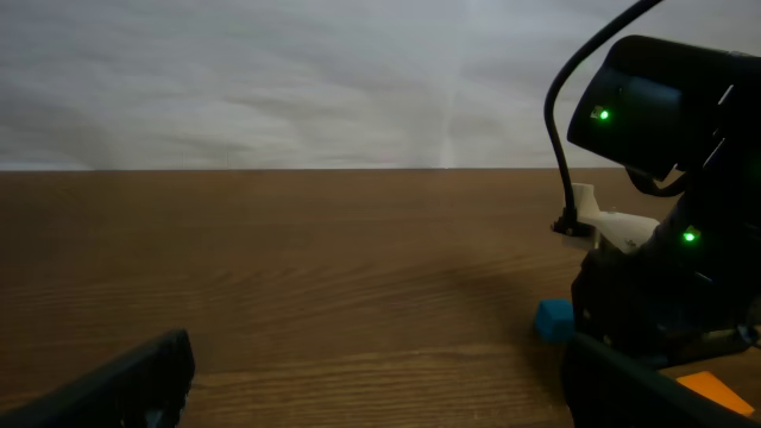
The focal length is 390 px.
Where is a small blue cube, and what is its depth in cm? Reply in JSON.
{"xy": [553, 321], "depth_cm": 33.2}
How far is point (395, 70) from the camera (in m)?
0.584
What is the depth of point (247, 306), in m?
0.354
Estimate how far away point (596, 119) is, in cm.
19.8
